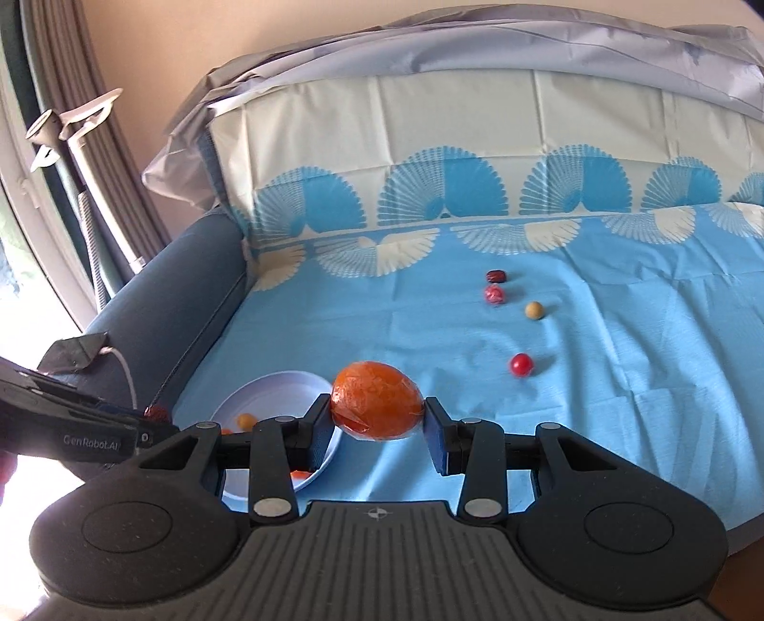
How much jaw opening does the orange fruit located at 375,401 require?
~0.035 m
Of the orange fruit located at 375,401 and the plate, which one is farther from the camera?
the plate
